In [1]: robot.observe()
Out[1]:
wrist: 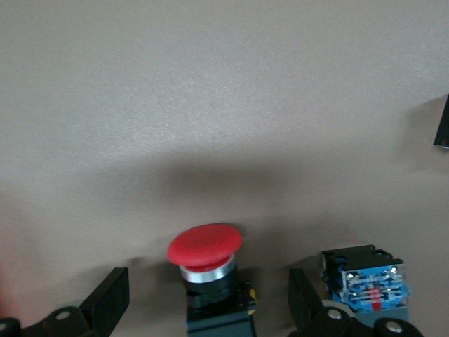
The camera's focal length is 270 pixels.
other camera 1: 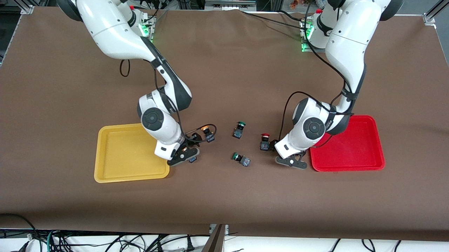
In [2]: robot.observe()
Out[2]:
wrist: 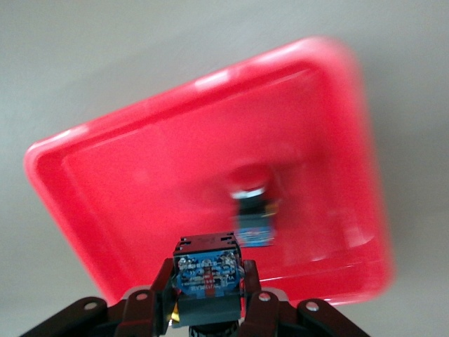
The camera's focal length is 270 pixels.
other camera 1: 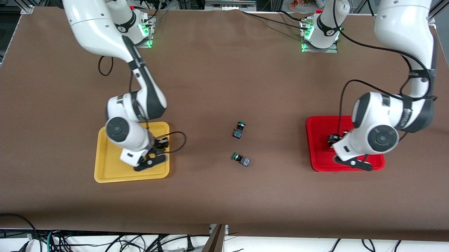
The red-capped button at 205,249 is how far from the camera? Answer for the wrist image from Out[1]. 14.2 cm.
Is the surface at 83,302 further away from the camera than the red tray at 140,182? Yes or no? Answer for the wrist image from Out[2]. No
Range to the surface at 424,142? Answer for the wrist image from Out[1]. 16.3 cm.
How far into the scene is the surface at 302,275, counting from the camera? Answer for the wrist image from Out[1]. 13.8 cm.
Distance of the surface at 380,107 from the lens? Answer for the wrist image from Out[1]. Approximately 15.9 cm.
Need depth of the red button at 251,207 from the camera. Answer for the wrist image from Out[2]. It's 29.7 cm away.
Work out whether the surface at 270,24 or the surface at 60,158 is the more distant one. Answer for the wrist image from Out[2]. It would be the surface at 60,158.
